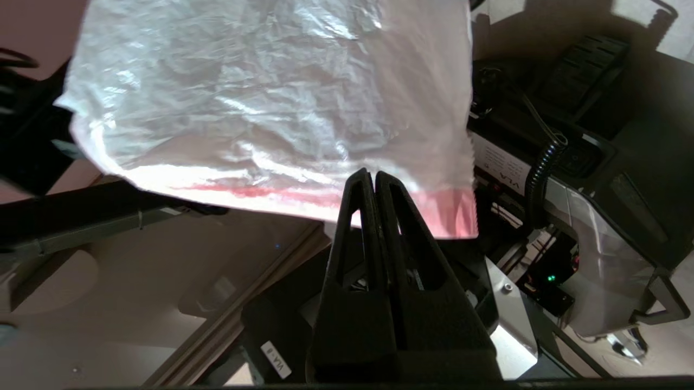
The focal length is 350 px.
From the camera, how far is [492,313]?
1.334 ft

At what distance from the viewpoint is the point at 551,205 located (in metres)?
0.463

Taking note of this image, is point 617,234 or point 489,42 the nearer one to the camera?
point 617,234

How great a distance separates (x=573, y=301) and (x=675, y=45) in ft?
1.364

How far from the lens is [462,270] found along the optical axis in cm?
43.6

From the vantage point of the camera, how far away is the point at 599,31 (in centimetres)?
51.7

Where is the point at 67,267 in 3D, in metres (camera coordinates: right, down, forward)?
(-0.622, 0.162, 0.767)

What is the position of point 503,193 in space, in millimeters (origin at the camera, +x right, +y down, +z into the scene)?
(238, -2, 536)

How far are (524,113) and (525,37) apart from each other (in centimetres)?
25.2

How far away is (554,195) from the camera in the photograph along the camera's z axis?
1.460 feet

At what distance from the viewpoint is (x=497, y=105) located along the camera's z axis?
48.5cm

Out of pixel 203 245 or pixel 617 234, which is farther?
pixel 203 245

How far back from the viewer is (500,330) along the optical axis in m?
0.399

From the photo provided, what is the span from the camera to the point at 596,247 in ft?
1.488

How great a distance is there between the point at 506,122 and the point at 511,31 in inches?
11.10

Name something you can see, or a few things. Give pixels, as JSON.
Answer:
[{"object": "bag", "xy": [260, 102]}]

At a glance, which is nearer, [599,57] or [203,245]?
[599,57]

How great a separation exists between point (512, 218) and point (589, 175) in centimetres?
12.9
